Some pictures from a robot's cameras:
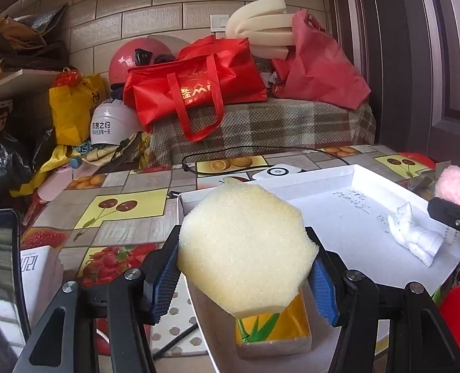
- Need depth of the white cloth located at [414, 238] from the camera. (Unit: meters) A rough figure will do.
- roughly 0.18 metres
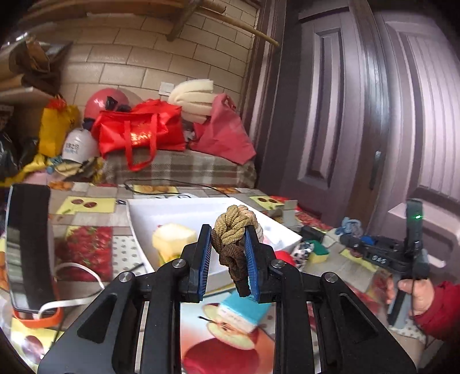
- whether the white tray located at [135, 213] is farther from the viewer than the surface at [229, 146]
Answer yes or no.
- no
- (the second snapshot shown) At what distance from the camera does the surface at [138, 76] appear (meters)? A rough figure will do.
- roughly 0.77 metres
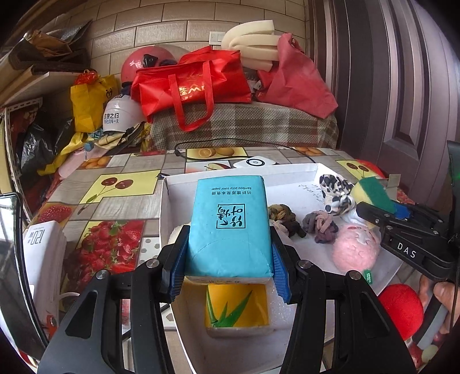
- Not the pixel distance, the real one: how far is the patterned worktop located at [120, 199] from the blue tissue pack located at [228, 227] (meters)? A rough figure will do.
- roughly 0.25 metres
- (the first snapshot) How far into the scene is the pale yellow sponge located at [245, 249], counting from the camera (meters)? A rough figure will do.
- roughly 0.09 metres
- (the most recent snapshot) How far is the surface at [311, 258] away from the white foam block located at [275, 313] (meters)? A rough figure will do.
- roughly 0.10 metres
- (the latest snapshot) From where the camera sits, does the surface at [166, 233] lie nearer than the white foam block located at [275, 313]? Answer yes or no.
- no
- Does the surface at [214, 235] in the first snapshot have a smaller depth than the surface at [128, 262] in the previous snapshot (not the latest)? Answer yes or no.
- yes
